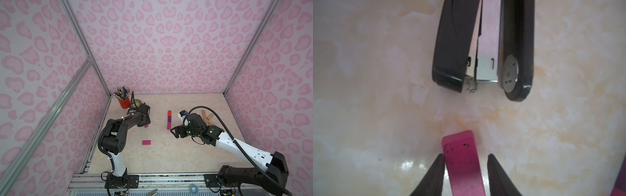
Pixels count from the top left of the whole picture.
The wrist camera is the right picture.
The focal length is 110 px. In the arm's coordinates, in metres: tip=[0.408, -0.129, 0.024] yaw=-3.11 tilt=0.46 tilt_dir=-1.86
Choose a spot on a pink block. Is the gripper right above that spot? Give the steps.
Pink block: at (460, 169)
Going straight down, the gripper lands at: (466, 159)
Offset right in the picture ≈ -0.005 m
Offset up in the picture ≈ -0.008 m
Picture right, in the arm's axes = (cos(yaw), sin(yaw)) = (cos(-3.11), sin(-3.11)) = (-1.000, -0.032)
Picture up, in the arm's axes = (-sin(yaw), cos(yaw)) = (0.032, -1.000)
Move = offset right * picture right + offset up * picture up = -0.005 * (-1.000, -0.032) + (-0.008) * (0.032, -1.000) = (0.005, 0.008) m
New position = tip + move = (0.408, -0.129) + (0.005, 0.008) = (0.413, -0.121) m
Length of the move = sqrt(0.005^2 + 0.008^2) = 0.009 m
Lined up (within 0.02 m)? 0.009 < 0.02, so yes
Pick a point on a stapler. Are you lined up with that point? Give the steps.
Stapler: at (453, 51)
Going straight down, the gripper lands at: (466, 159)
Offset right in the picture ≈ -0.010 m
Offset up in the picture ≈ 0.081 m
Picture right, in the arm's axes = (cos(yaw), sin(yaw)) = (cos(-3.11), sin(-3.11)) = (-1.000, -0.032)
Picture up, in the arm's axes = (-sin(yaw), cos(yaw)) = (0.032, -1.000)
Move = offset right * picture right + offset up * picture up = -0.010 * (-1.000, -0.032) + 0.081 * (0.032, -1.000) = (0.013, -0.081) m
New position = tip + move = (0.408, -0.129) + (0.013, -0.081) = (0.421, -0.210) m
Length of the move = sqrt(0.013^2 + (-0.081)^2) = 0.082 m
Lined up (within 0.02 m)? 0.082 >= 0.02, so no
